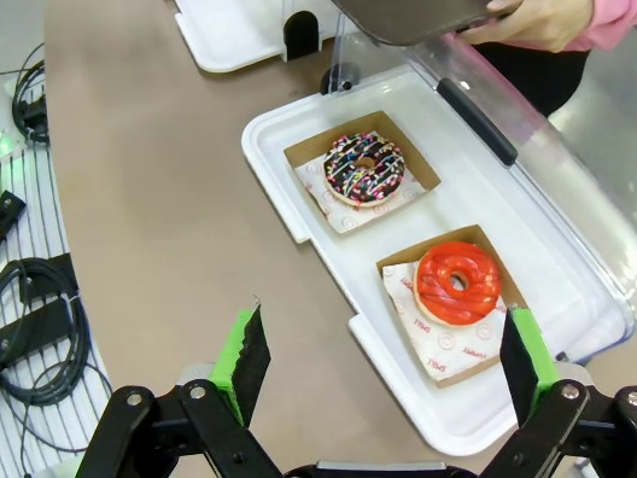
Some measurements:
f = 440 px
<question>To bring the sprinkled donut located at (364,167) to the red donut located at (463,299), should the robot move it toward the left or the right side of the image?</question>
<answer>Right</answer>
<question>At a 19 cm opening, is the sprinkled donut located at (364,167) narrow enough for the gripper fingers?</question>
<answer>Yes</answer>
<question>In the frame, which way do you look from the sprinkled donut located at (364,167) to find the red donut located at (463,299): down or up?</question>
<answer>Down</answer>
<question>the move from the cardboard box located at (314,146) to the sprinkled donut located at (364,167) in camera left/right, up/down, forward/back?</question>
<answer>Right by 6.2 cm / down by 2.7 cm / back by 2.2 cm</answer>
